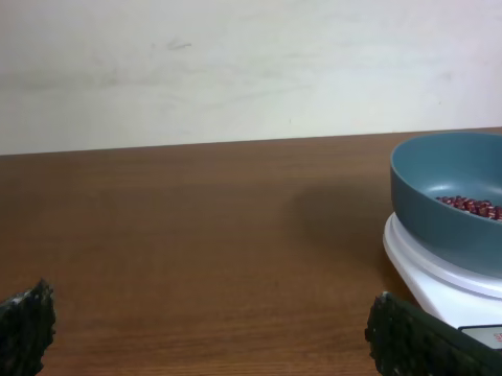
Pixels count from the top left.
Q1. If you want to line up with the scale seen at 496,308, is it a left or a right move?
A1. Right.

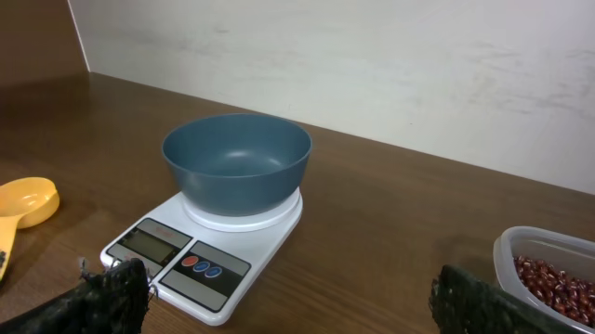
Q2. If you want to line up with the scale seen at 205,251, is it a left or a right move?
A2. Left.

